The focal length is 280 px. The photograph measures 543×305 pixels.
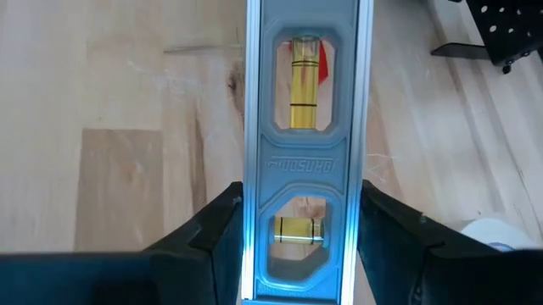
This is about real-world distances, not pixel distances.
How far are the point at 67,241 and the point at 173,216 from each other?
0.170 feet

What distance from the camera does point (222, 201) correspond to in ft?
0.28

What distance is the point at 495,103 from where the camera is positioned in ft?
1.03

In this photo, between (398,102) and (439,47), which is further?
(439,47)

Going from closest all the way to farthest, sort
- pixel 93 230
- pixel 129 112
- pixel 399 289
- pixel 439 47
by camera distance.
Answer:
pixel 399 289 < pixel 93 230 < pixel 129 112 < pixel 439 47

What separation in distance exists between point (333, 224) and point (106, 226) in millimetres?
124

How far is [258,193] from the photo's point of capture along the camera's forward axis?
8.8cm

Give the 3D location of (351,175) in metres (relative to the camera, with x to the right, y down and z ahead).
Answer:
(0.025, 0.008, 0.084)

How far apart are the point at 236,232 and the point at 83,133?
12.8 centimetres

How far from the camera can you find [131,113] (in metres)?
0.17

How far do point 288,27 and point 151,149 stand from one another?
12.1 cm

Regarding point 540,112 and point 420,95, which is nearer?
point 420,95

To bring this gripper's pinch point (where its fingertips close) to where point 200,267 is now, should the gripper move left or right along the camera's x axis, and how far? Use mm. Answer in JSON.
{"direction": "left", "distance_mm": 24}

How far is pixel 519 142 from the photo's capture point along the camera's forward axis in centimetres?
30.8

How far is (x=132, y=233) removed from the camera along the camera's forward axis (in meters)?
0.15

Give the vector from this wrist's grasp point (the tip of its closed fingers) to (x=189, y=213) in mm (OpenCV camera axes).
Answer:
(-58, 19, 53)

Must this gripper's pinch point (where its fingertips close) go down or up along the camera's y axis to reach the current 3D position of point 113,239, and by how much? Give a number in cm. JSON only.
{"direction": "down", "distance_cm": 2.9}

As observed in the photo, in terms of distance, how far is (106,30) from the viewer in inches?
7.06

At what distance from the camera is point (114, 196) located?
15.1cm

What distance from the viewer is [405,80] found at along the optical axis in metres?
0.27

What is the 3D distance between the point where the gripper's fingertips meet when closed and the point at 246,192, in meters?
0.03

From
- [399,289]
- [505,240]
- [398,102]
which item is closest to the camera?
[399,289]

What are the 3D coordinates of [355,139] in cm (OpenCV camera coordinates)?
(2.6, -0.3, 8.3)

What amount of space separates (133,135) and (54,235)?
0.06 meters

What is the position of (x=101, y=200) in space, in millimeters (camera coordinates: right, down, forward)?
(-92, 27, 148)

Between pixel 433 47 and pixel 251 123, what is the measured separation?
1.020 feet

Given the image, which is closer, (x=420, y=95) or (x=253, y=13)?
(x=253, y=13)
